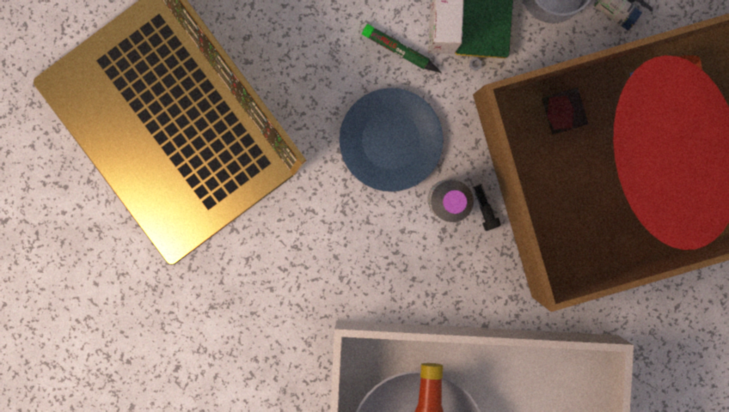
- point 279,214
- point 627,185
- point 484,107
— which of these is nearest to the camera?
point 627,185

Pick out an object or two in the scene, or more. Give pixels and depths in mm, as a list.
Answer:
- battery (619, 12): 2032 mm
- bottle (450, 200): 1890 mm

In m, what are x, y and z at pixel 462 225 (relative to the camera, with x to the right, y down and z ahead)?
(0.138, 0.027, 2.071)

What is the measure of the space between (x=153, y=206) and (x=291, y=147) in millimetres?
296

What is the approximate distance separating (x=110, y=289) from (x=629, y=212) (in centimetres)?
74.3

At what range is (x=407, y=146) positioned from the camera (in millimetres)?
2065

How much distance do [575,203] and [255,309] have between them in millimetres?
476

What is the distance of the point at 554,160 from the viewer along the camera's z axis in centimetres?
206.6

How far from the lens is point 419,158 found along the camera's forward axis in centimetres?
206.2

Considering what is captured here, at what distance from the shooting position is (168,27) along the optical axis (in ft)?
6.737

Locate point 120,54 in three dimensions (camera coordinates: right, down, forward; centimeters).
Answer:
(-34.2, -21.3, 205.4)

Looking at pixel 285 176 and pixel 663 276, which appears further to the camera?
pixel 285 176

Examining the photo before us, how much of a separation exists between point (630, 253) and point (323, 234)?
435 mm

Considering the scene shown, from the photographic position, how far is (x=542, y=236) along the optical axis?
206.8cm

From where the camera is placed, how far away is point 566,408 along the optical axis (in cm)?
207.3

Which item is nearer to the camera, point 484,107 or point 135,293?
point 484,107

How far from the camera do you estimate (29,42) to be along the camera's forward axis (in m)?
2.067

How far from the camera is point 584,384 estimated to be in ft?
6.800
